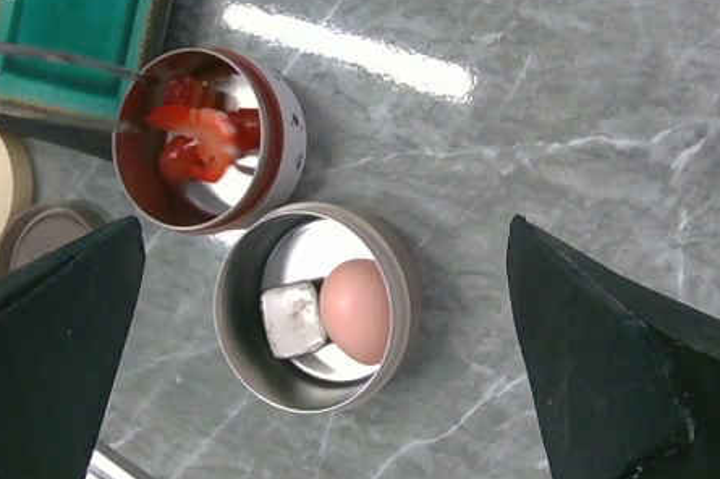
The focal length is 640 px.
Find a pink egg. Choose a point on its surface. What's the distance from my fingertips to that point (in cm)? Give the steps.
Where the fingertips would meet: pixel (320, 234), depth: about 14.9 cm
Pink egg: pixel (355, 296), depth: about 34.5 cm
Ahead = object depth - fingertip depth = 34.5 - 14.9 = 19.6 cm
Right of the fingertips: about 1.1 cm
Down from the fingertips: about 5.8 cm
Distance = sqrt(ahead^2 + right^2 + down^2) = sqrt(19.6^2 + 1.1^2 + 5.8^2) = 20.5 cm
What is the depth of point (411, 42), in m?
0.39
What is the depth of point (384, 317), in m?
0.34
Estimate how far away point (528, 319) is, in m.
0.13
